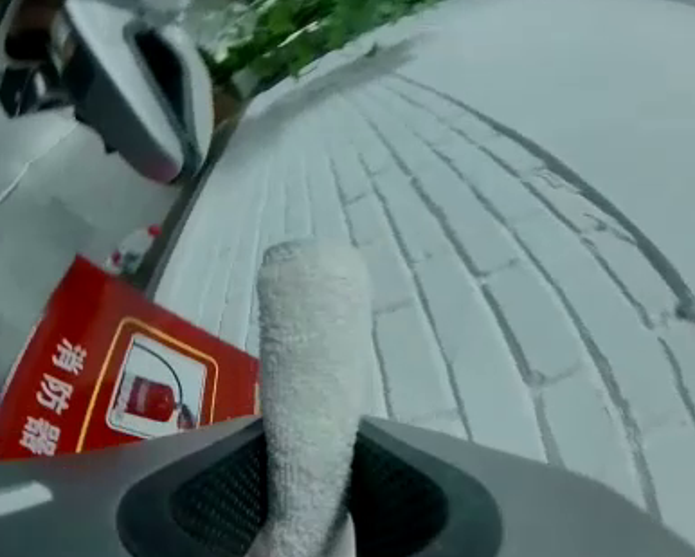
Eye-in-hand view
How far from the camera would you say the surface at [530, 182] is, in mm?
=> Depth: 351 millimetres.
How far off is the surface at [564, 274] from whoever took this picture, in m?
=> The depth is 0.263 metres.
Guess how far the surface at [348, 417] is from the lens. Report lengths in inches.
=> I'd estimate 3.5 inches.
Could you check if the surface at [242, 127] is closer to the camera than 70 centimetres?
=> no
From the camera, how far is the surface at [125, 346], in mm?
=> Approximately 145 millimetres.
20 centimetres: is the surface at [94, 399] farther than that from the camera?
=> no
